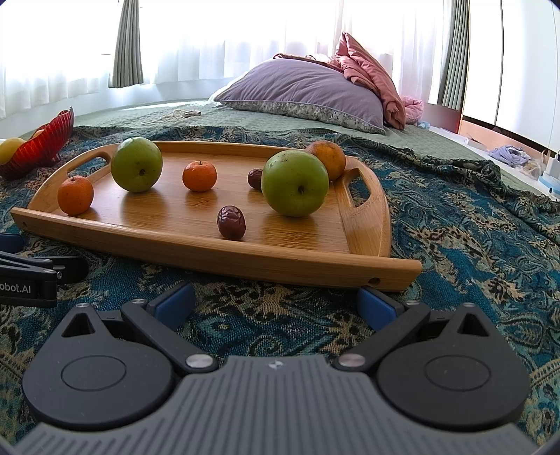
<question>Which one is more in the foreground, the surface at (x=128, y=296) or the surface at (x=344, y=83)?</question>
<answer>The surface at (x=128, y=296)</answer>
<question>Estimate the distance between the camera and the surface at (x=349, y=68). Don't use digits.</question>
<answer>Ninety centimetres</answer>
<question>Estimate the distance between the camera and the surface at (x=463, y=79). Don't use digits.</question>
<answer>One hundred fourteen centimetres</answer>
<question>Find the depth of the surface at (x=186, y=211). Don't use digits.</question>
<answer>Twenty-two centimetres</answer>
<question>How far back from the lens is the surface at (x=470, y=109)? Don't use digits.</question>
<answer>One hundred thirteen centimetres</answer>
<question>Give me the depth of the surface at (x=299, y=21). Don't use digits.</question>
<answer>One hundred twenty-three centimetres</answer>
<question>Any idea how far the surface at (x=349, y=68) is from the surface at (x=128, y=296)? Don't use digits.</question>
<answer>One hundred eight centimetres</answer>
